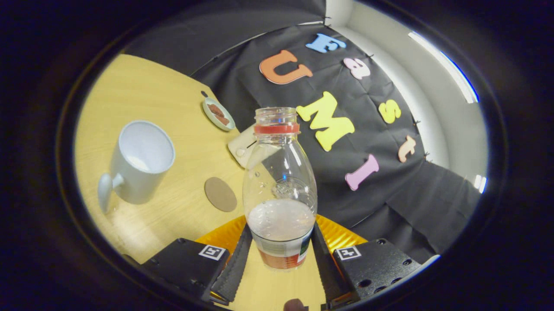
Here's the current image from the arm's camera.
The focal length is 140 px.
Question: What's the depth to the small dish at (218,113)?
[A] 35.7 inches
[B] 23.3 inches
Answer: [B]

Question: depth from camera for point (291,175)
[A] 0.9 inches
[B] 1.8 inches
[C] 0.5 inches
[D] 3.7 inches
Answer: [D]

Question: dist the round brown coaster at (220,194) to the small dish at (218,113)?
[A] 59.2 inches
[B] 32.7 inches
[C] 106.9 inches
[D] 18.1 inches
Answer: [D]

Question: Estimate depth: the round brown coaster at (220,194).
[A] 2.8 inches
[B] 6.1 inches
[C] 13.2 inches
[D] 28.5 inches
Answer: [C]

